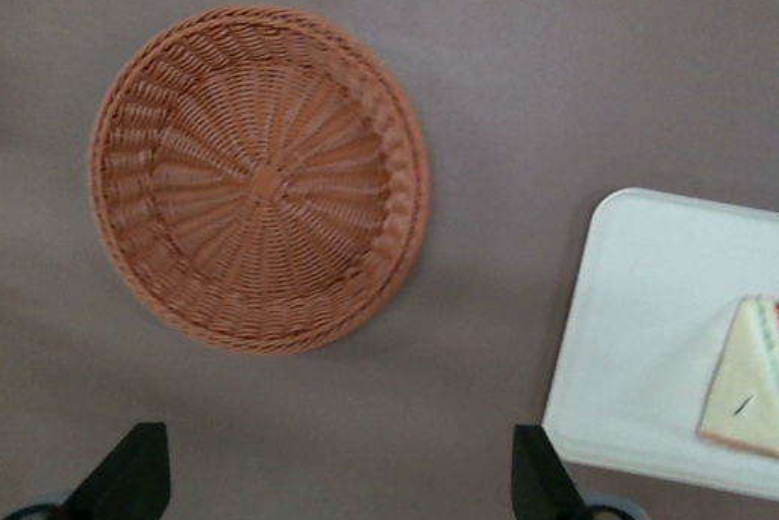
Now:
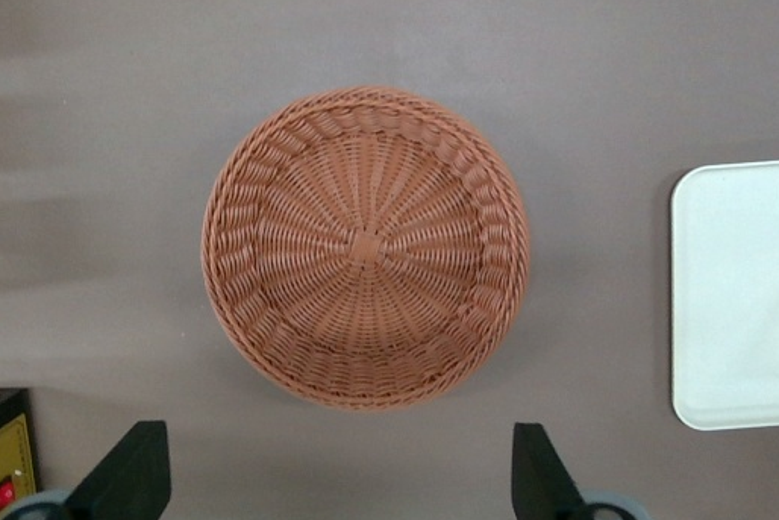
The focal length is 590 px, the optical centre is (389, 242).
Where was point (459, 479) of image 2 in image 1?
[310, 445]
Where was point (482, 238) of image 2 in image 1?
[387, 205]
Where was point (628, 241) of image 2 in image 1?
[538, 247]
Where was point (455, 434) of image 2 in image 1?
[316, 398]
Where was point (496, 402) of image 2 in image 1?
[365, 377]
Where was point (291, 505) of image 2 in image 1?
hidden
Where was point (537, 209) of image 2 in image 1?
[453, 190]
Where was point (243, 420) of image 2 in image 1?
[107, 329]
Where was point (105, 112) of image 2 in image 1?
out of view
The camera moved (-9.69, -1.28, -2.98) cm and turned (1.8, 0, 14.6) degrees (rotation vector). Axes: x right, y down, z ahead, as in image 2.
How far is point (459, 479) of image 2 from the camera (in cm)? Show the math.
In image 1: (310, 445)
Lens distortion: small
Without the rotation = (310, 445) rotated by (-1.8, 0, -14.6) degrees = (366, 479)
Parallax in x = 366 - 459 = -93 px
Pixels from centre = 366 - 389 = -23 px
Depth = (focal length · move right - pixels from centre · move ahead) / parallax = (590 · (-9.69) - (-23) · (-2.98)) / (-93) = (-5717.1 - 68.54) / (-93) = -5785.64 / (-93) = 62.2 cm
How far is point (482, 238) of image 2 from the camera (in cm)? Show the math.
In image 1: (387, 205)
Lens distortion: small
Without the rotation = (387, 205) rotated by (-1.8, 0, -14.6) degrees = (380, 225)
Parallax in x = 380 - 482 = -102 px
Pixels from centre = 380 - 389 = -9 px
Depth = (focal length · move right - pixels from centre · move ahead) / parallax = (590 · (-9.69) - (-9) · (-2.98)) / (-102) = (-5717.1 - 26.82) / (-102) = -5743.92 / (-102) = 56.3 cm
